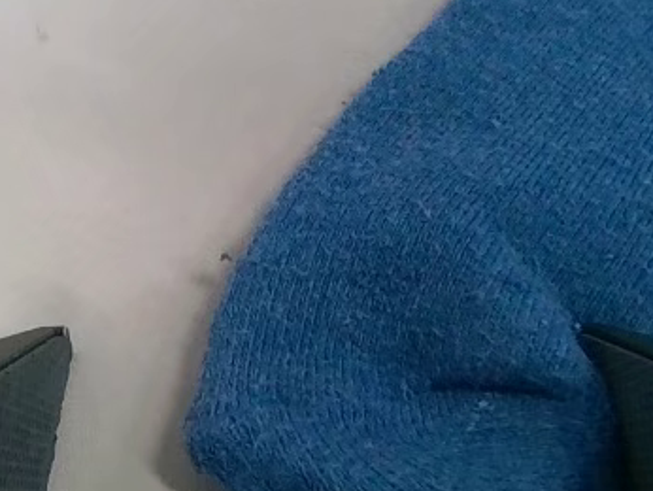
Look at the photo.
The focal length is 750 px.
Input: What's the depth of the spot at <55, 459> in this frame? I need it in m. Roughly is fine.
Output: 0.09 meters, roughly.
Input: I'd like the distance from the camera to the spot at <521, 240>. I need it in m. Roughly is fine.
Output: It's about 0.10 meters away.
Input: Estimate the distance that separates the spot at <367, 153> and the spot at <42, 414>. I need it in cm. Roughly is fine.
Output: Best guess: 6 centimeters.
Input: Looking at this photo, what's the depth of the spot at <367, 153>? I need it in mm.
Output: Looks like 109 millimeters.
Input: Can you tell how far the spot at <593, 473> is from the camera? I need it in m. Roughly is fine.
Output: That's 0.09 meters.
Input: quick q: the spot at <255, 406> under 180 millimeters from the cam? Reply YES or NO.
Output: YES.
